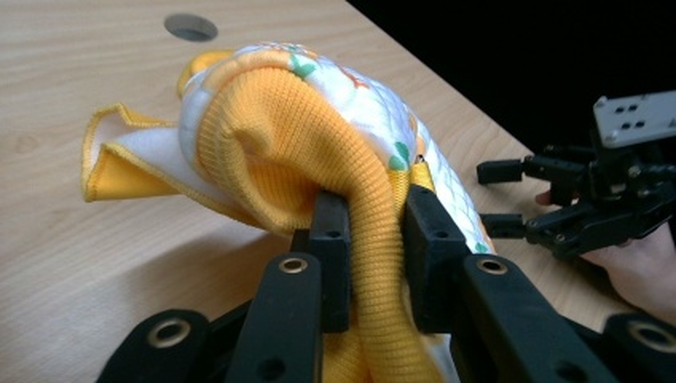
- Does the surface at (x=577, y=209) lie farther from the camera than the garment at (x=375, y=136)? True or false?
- True.
